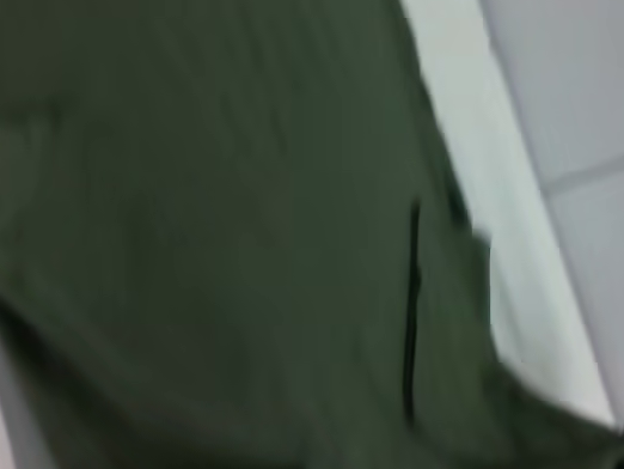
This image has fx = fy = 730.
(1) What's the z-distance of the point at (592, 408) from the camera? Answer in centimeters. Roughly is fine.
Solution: approximately 78cm
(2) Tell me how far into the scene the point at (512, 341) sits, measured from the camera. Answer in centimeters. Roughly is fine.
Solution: approximately 64cm
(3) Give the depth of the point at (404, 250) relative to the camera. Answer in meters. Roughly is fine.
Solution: approximately 0.50m
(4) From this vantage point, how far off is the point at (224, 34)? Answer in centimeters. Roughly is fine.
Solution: approximately 39cm
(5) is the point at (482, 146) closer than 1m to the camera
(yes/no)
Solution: yes
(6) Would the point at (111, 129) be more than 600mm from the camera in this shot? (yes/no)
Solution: no
